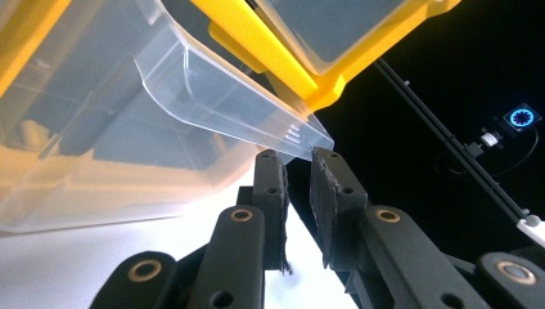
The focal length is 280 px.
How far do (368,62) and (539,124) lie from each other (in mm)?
1253

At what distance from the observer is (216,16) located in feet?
0.294

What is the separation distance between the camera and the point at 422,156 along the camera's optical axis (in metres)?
1.153

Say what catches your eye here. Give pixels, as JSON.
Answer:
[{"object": "clear drawer", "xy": [193, 97]}]

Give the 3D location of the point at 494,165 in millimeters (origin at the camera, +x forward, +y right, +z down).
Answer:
(1062, 851, 41)

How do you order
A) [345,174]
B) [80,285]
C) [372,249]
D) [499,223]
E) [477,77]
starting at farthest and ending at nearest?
[477,77] → [499,223] → [80,285] → [345,174] → [372,249]

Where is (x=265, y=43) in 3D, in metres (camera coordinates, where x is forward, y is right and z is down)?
(0.111, -0.003, -0.045)

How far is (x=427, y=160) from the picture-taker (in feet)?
3.760

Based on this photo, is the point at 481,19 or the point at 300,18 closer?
the point at 300,18

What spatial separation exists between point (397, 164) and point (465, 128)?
0.291m

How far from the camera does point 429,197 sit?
113.7 centimetres

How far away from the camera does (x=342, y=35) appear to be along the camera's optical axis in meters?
0.141

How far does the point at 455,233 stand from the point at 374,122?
54.0 centimetres

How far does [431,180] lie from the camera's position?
1138 mm

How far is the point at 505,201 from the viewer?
1028 millimetres

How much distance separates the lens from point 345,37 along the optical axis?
0.473ft

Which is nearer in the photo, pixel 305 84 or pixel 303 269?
pixel 305 84

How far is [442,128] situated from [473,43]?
0.356m
